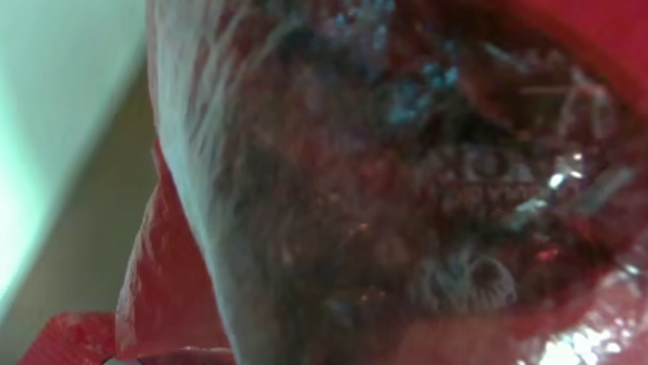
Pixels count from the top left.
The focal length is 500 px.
Distance between the spot at (88, 238) and the spot at (111, 29) please
In mm, please. 187 mm
Is the camera more than 200 mm away from the spot at (111, 29)? Answer yes or no. yes
how far away is the spot at (112, 255) from the camera in this shot
In mm, please. 421 mm
Distance from camera: which is greater, the spot at (34, 233) or the spot at (20, 152)? the spot at (34, 233)
